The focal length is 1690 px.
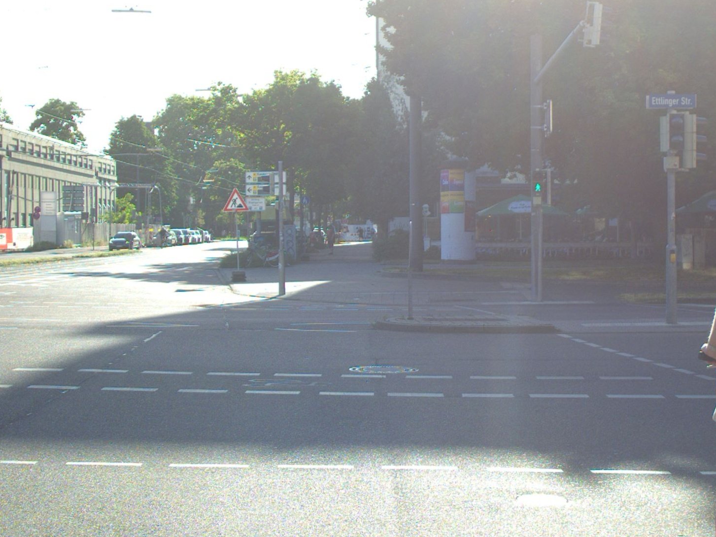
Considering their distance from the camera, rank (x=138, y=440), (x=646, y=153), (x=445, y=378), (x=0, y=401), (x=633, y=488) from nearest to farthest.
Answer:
1. (x=633, y=488)
2. (x=138, y=440)
3. (x=0, y=401)
4. (x=445, y=378)
5. (x=646, y=153)

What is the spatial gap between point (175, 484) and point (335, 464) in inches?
53.0

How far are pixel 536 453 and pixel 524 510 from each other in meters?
2.63

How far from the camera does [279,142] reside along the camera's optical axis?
255ft

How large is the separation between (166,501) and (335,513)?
3.28 feet

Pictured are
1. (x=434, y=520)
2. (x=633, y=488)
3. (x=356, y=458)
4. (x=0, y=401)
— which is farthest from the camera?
(x=0, y=401)

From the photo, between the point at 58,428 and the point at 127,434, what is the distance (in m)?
0.75

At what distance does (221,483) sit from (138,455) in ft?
4.17

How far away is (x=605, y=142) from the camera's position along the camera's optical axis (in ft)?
146

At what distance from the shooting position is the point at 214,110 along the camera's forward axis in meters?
78.9

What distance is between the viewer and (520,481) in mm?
10802

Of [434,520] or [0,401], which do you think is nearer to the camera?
[434,520]

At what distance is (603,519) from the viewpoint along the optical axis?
31.2ft

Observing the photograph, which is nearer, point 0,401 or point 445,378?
point 0,401

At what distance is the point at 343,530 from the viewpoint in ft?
29.2

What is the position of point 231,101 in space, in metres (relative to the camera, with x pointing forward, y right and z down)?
(77.54, -5.78, -7.63)

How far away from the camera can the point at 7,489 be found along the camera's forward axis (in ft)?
33.6

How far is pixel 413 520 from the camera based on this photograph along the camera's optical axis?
9161 mm

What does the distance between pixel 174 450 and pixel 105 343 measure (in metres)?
10.0

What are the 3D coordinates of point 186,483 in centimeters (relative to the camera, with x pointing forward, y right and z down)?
(1048, -106, 132)

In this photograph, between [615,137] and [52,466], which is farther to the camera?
[615,137]

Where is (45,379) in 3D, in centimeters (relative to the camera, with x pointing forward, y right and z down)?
(1719, -317, 112)

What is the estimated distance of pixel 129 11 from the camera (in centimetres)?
5564
